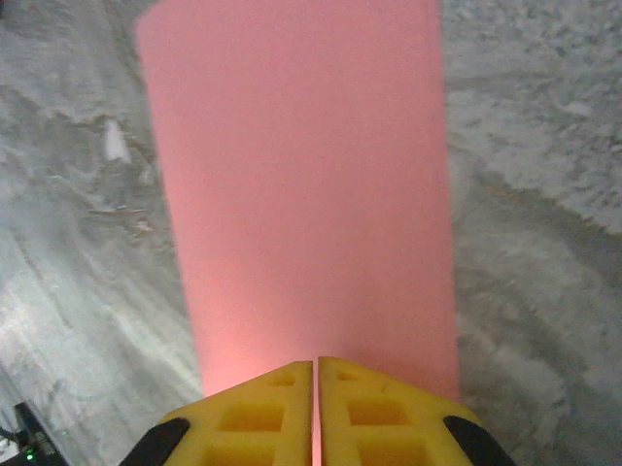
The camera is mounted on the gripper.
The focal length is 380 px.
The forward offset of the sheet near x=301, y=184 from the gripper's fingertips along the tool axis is 1 in.
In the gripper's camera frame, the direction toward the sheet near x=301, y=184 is up.
